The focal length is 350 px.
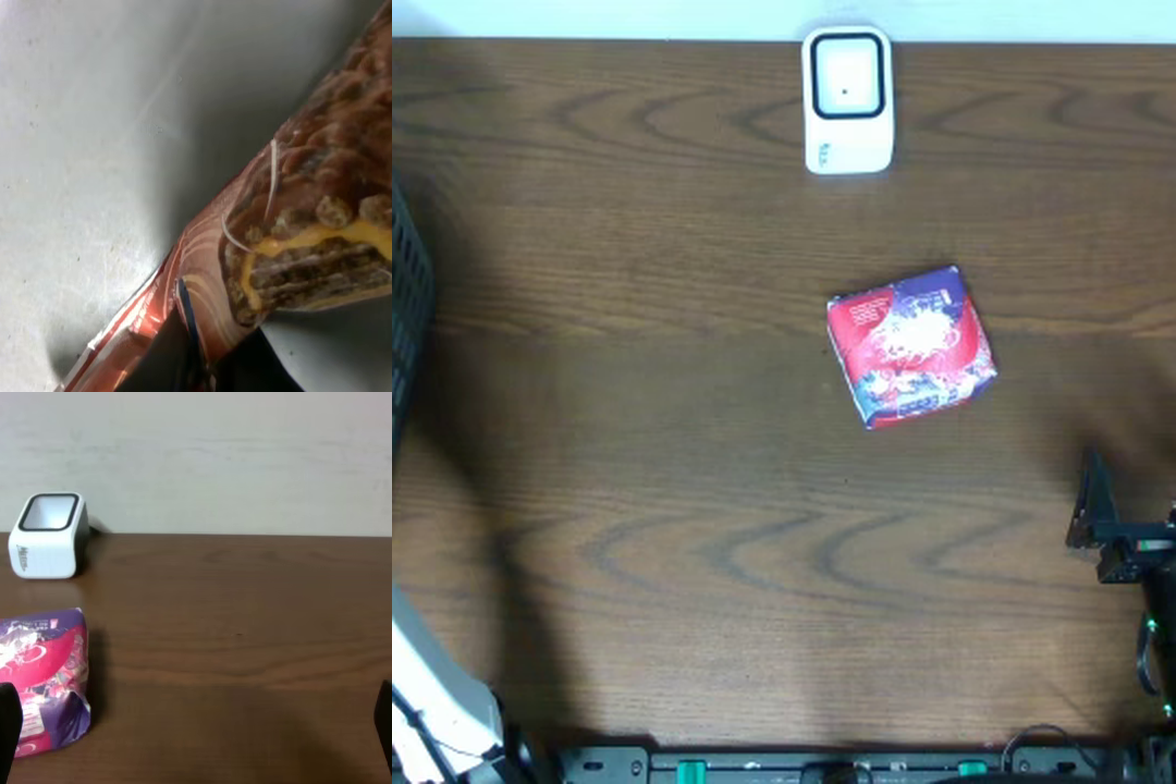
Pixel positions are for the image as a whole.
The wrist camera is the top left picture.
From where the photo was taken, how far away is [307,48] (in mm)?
83

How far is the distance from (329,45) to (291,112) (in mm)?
18

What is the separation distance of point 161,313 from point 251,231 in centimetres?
3.7

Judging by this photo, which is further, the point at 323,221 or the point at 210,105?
the point at 210,105

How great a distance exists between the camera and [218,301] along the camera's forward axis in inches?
2.97

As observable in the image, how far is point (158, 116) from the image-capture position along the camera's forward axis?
0.307 feet

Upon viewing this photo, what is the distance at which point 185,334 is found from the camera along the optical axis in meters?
0.076

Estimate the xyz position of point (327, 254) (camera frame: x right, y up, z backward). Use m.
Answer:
(0.026, -0.011, -0.068)

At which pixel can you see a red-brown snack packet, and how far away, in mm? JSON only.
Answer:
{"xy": [378, 164], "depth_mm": 66}

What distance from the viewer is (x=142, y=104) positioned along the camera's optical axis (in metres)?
0.094

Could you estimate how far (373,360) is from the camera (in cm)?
9.1

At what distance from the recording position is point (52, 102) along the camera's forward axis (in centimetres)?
10.0

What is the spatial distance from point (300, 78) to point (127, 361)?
87 mm

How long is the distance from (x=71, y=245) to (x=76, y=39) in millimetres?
58

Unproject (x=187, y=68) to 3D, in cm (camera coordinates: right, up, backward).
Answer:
(-0.2, 3.2, -9.0)

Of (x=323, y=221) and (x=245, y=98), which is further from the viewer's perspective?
(x=245, y=98)

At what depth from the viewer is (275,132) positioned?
0.088 meters

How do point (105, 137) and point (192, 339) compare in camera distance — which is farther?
point (105, 137)
